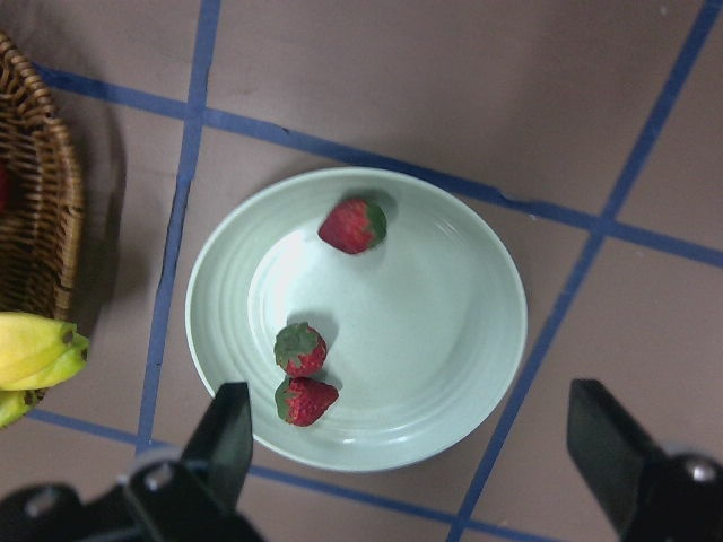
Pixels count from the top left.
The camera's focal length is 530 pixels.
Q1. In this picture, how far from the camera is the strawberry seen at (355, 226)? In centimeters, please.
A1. Somewhere near 27.9 cm.

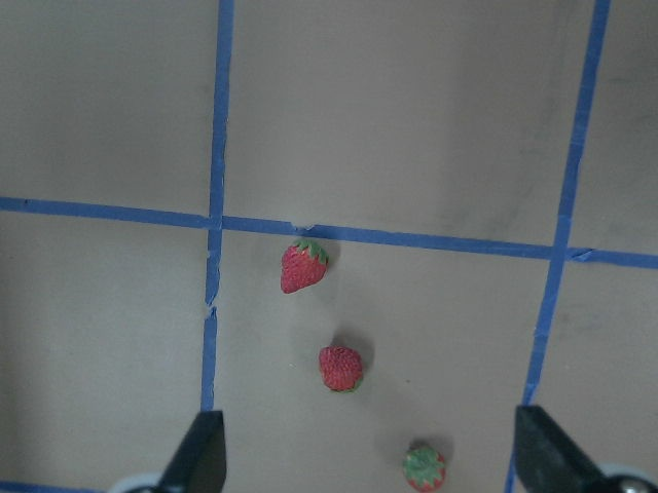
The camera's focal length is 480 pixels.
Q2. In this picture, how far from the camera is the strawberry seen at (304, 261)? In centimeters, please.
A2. Somewhere near 31.4 cm.

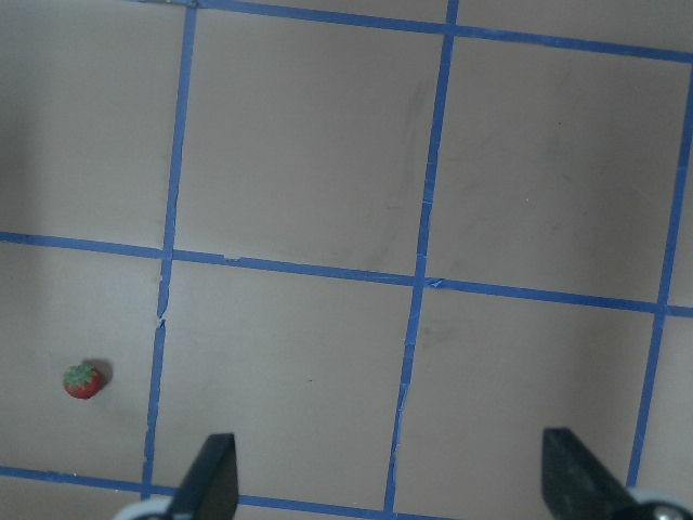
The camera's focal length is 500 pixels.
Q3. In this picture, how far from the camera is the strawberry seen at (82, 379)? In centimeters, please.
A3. Somewhere near 46.8 cm.

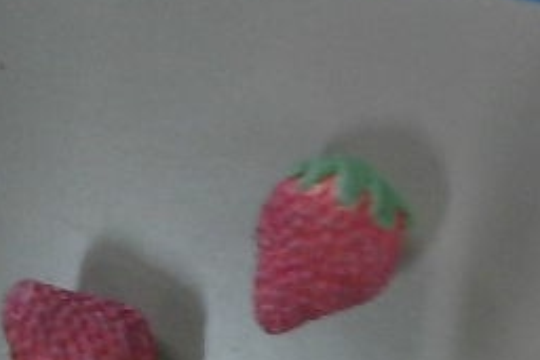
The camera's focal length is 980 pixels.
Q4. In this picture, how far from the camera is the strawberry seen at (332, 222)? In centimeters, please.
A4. Somewhere near 19.3 cm.

